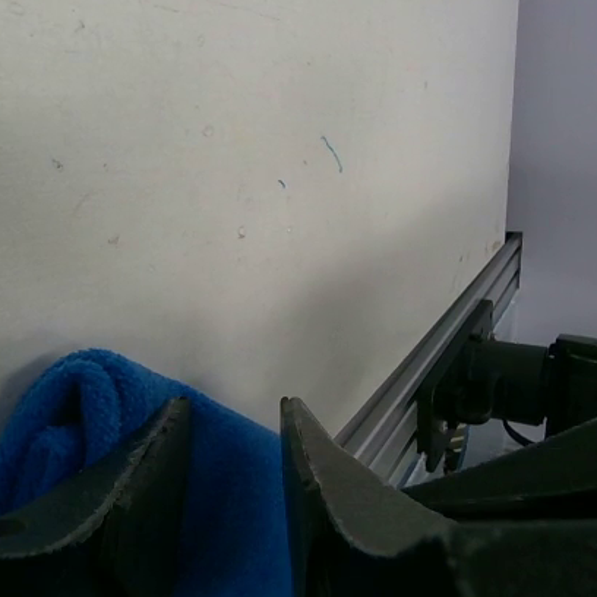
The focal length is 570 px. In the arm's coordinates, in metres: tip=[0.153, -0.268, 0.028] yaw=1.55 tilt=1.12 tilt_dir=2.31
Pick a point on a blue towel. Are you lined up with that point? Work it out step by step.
Blue towel: pixel (95, 395)
Going straight down, the gripper lands at: (227, 406)
Gap right in the image ≈ -0.037 m
Gap up in the image ≈ 0.011 m
Image right, in the arm's axes = (cos(yaw), sin(yaw)) = (cos(1.55), sin(1.55)) = (0.021, 1.000)
Image up, in the arm's axes = (-sin(yaw), cos(yaw)) = (-1.000, 0.021)
Move = gap right × image right + gap up × image up = -0.037 × (0.021, 1.000) + 0.011 × (-1.000, 0.021) = (-0.012, -0.037) m
New position = tip + move = (0.153, -0.268) + (-0.012, -0.037) = (0.141, -0.305) m
Length of the move = √((-0.012)² + (-0.037)²) = 0.039 m
Lined up (within 0.02 m)? 0.039 ≥ 0.02, so no
